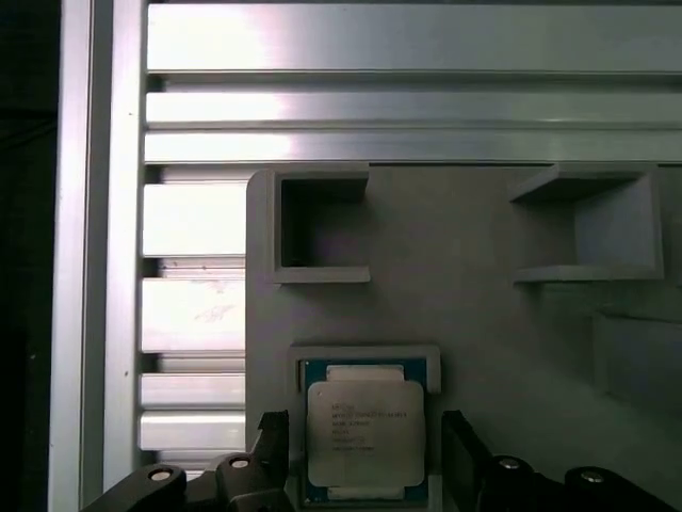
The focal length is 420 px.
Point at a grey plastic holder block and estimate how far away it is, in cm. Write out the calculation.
Pixel: (637, 352)
Opposite edges: (637, 319), (637, 405)
Size in pixels = 405 - 319 = 86 px
Real size ≈ 3.1 cm
Depth = focal length * real size / size in pixels = 420 * 3.1 / 86 = 15.1 cm
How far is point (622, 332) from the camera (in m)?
0.157
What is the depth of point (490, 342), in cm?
17.1
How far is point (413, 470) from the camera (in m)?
0.153
